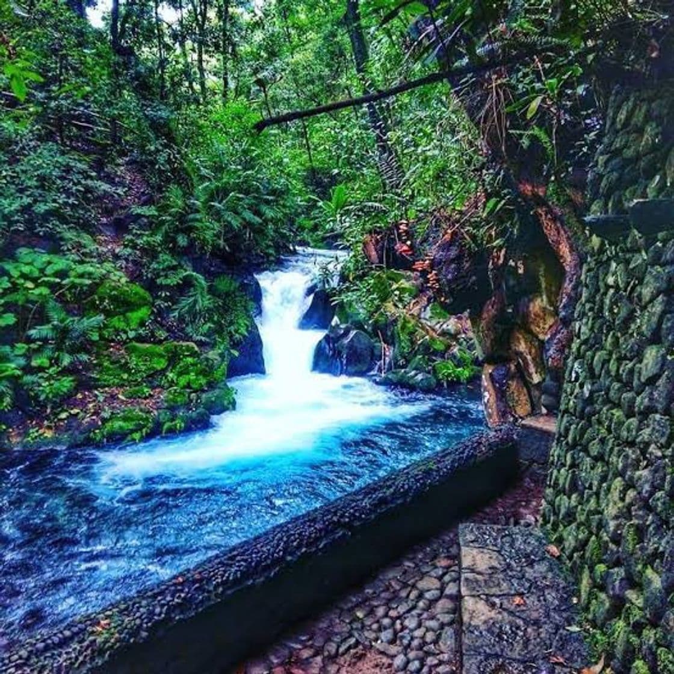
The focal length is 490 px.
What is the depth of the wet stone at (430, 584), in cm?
332.9
